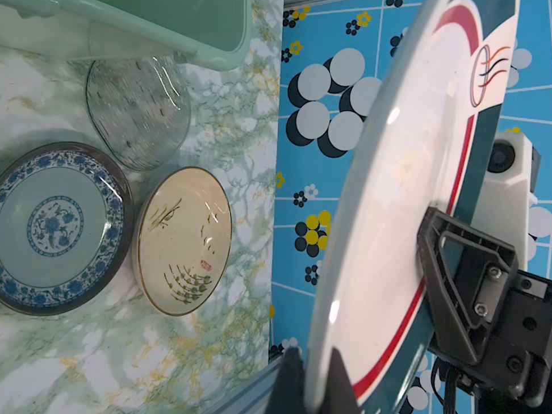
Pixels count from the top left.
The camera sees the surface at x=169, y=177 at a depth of 484 mm.
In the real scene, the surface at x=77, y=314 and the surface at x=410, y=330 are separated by 362 mm, point to point.
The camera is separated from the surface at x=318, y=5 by 802 mm.
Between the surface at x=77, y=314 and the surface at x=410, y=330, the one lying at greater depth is the surface at x=77, y=314.
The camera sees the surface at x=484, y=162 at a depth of 201 mm.
